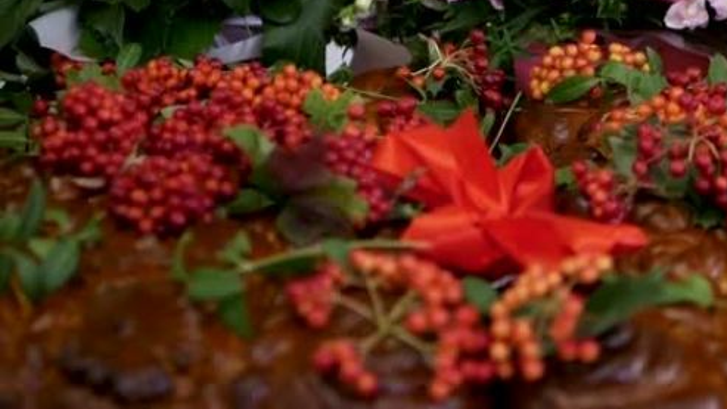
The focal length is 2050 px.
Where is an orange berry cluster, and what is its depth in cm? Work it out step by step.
Pixel: (544, 318)
Endpoints: (497, 375), (595, 256)
Size in pixels = sqrt((595 - 497)**2 + (375 - 256)**2) = 154 px
Physical size ~ 7.6 cm
Distance = focal length * physical size / size in pixels = 2050 * 7.6 / 154 = 101.2 cm
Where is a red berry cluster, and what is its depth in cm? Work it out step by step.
Pixel: (409, 315)
Endpoints: (288, 287), (487, 347)
Size in pixels = sqrt((487 - 288)**2 + (347 - 287)**2) = 208 px
Physical size ~ 10.3 cm
Distance = focal length * physical size / size in pixels = 2050 * 10.3 / 208 = 101.5 cm
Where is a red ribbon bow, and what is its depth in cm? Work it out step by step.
Pixel: (488, 203)
Endpoints: (376, 152), (639, 247)
Size in pixels = sqrt((639 - 376)**2 + (247 - 152)**2) = 280 px
Physical size ~ 15.2 cm
Distance = focal length * physical size / size in pixels = 2050 * 15.2 / 280 = 111.3 cm
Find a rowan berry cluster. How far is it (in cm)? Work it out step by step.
Pixel: (580, 62)
Endpoints: (531, 74), (643, 52)
Size in pixels = sqrt((643 - 531)**2 + (74 - 52)**2) = 114 px
Physical size ~ 7.3 cm
Distance = focal length * physical size / size in pixels = 2050 * 7.3 / 114 = 131.3 cm
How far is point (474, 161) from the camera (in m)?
1.151
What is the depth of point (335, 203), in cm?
109.8
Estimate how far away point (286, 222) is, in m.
1.099
